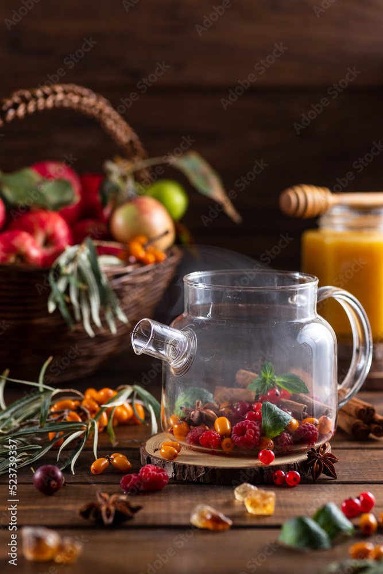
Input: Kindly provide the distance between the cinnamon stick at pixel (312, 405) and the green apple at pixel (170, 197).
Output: around 39.7 cm
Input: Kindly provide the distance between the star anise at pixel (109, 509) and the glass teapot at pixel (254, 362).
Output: around 14.7 cm
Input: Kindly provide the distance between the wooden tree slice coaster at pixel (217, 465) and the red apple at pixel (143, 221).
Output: around 34.2 cm
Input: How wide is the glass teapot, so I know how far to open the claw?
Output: around 16.7 cm
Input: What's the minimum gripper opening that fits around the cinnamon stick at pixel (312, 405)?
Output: around 1.3 cm
